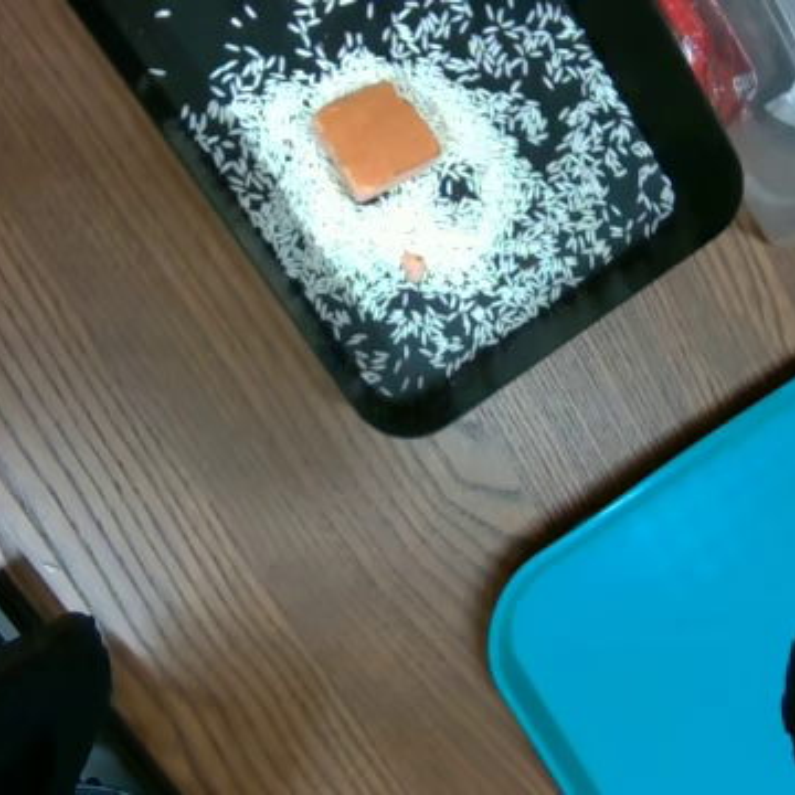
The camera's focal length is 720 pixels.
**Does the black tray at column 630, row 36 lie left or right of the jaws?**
right

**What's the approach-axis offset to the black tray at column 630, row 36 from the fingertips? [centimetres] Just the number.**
26.3

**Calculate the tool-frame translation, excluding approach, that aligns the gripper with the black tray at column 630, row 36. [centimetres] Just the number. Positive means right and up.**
7.6, 7.8

